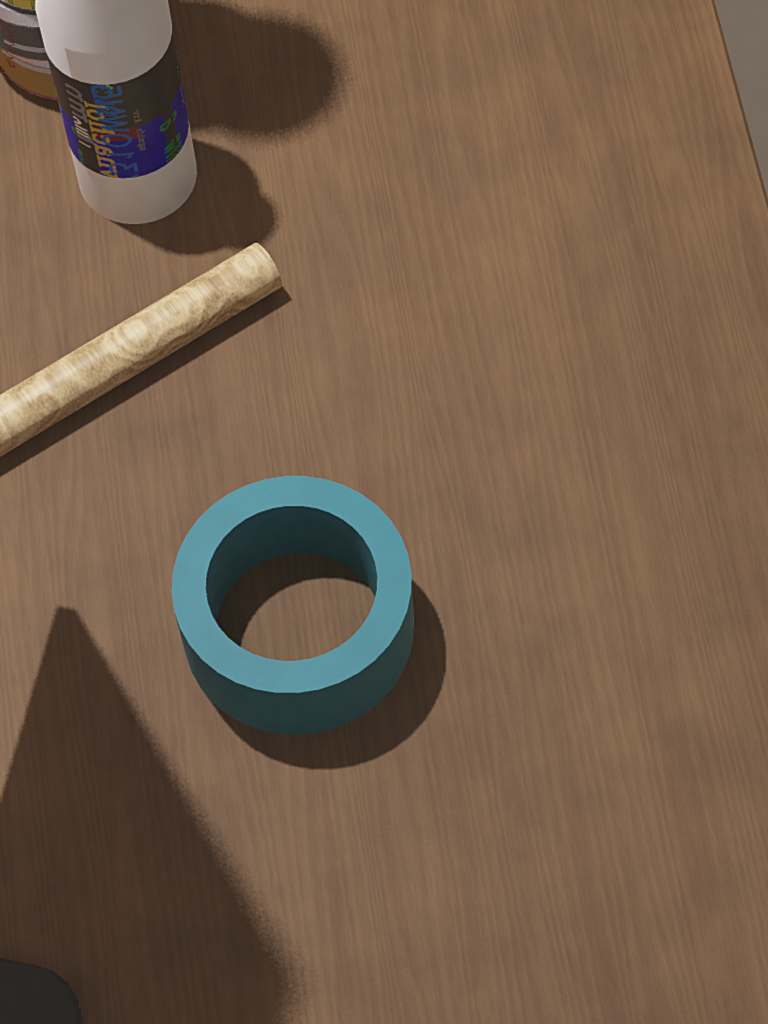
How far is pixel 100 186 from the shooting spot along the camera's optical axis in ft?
4.04

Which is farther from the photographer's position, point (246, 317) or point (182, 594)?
point (246, 317)

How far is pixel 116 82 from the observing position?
3.781 feet

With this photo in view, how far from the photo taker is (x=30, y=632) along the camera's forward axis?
3.789 ft

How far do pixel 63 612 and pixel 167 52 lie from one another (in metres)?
0.26

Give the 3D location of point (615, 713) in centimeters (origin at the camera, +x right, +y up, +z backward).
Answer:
(10.4, -9.0, -112.7)

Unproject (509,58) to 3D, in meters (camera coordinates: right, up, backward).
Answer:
(0.065, 0.234, -1.294)

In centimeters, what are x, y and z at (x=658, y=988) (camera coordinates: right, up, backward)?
(11.7, -20.3, -106.9)

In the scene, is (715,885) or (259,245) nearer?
(715,885)

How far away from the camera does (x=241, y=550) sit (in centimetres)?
114.5

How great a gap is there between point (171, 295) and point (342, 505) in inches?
6.11

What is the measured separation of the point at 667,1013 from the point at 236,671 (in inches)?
9.24

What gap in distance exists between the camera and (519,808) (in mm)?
1108

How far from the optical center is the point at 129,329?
1.20m

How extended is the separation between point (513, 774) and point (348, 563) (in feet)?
0.42

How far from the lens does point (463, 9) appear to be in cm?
130.9

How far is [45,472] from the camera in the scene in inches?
46.96

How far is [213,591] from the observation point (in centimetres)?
113.5

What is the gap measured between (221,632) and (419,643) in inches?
3.91

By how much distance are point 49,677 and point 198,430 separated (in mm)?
142
